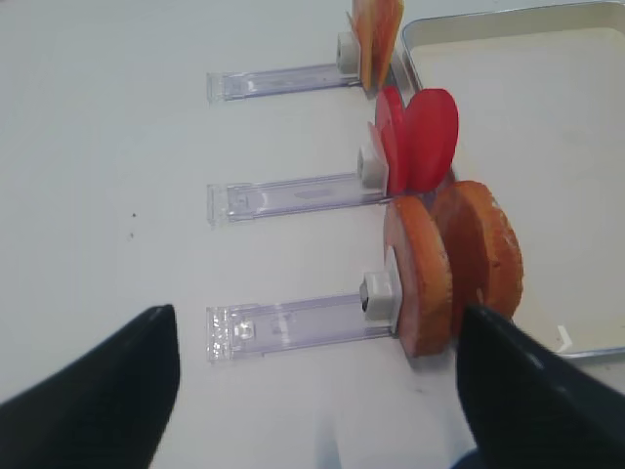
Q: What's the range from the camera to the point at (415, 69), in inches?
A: 18.2 in
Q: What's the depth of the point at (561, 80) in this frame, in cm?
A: 46.5 cm
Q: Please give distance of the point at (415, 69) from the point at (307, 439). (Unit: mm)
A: 340 mm
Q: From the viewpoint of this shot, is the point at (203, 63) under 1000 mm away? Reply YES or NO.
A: YES
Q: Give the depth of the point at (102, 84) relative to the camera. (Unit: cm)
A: 49.7 cm
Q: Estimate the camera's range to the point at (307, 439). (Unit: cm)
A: 29.0 cm
